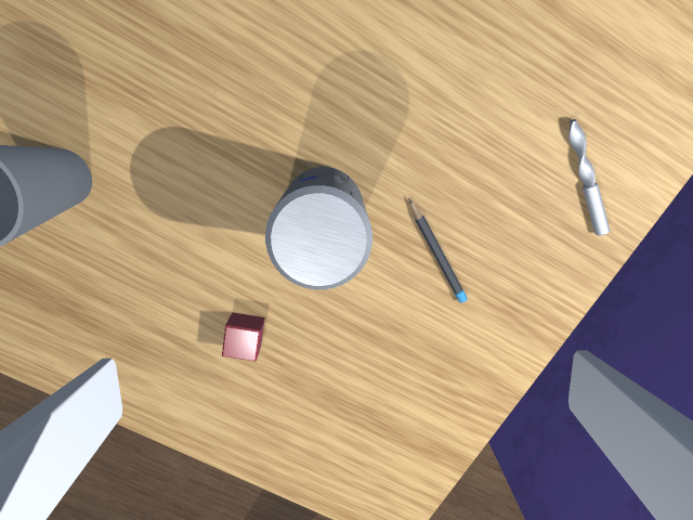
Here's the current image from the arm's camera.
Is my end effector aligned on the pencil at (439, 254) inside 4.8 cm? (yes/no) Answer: no
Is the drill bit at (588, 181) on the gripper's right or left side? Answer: right
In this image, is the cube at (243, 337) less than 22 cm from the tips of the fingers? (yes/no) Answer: no
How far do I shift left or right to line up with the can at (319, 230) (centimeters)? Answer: left by 1.4 cm
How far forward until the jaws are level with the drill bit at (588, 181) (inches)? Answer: 11.9 in
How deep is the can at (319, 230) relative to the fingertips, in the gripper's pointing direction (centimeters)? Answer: 18.5 cm
